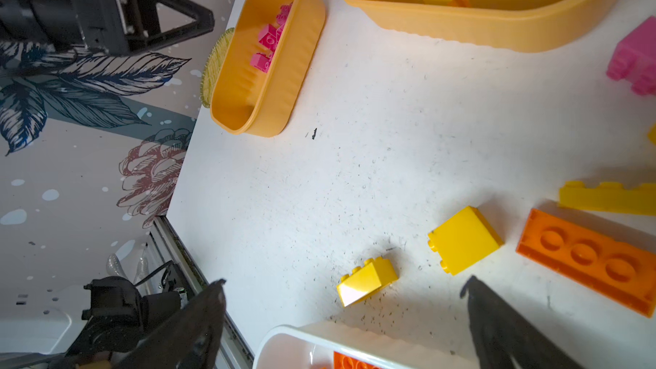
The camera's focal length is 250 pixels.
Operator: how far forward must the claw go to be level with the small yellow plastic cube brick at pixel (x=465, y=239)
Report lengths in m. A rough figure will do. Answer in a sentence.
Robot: In the gripper's forward direction, the gap from the tips to the small yellow plastic cube brick at pixel (x=465, y=239) measures 0.07 m.
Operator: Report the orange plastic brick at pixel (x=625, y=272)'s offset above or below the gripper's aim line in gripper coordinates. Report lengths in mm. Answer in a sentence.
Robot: The up/down offset of the orange plastic brick at pixel (x=625, y=272) from the tool axis, in the gripper's frame, is 34 mm down.
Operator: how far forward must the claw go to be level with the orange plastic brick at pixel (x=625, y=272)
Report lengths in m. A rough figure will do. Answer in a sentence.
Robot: In the gripper's forward direction, the gap from the tips to the orange plastic brick at pixel (x=625, y=272) measures 0.03 m.
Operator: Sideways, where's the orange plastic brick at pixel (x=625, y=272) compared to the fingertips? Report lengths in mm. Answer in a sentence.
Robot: For the fingers to line up with the orange plastic brick at pixel (x=625, y=272), the hand should shift 162 mm to the right.
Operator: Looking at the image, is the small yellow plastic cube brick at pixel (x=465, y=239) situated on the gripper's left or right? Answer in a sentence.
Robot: To reach the small yellow plastic cube brick at pixel (x=465, y=239), the hand has to go right.
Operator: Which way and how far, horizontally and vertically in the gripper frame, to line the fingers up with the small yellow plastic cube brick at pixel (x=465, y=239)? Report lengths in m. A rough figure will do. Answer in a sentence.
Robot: To line the gripper up with the small yellow plastic cube brick at pixel (x=465, y=239) in its own frame, it should move 0.09 m to the right and 0.04 m down.
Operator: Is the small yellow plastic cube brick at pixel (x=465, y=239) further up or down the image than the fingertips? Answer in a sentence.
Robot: In the image, the small yellow plastic cube brick at pixel (x=465, y=239) appears further up.
